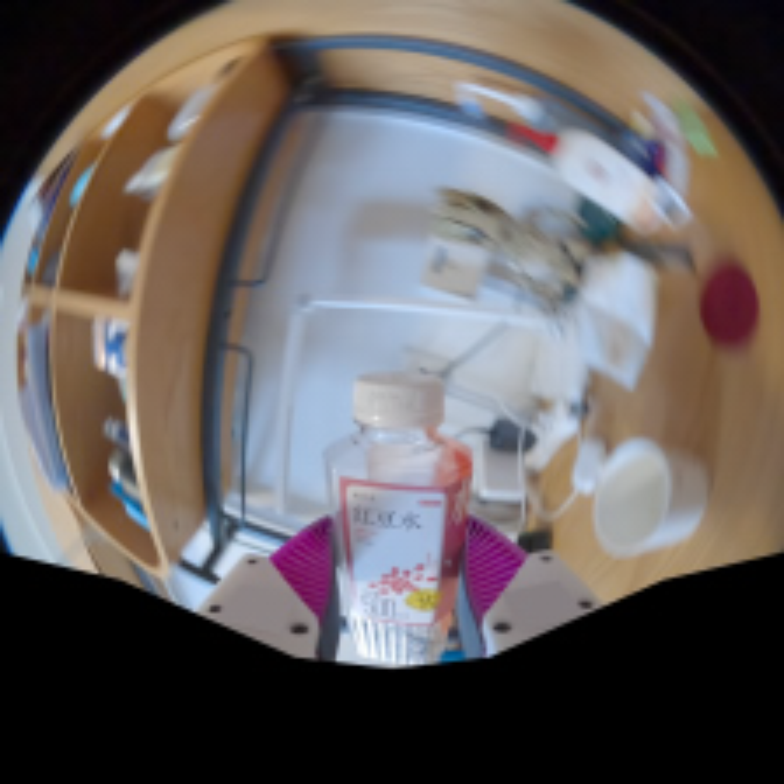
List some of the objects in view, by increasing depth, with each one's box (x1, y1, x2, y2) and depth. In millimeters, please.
1. wooden shelf: [130, 46, 287, 560], 232 mm
2. black power adapter: [490, 420, 536, 452], 394 mm

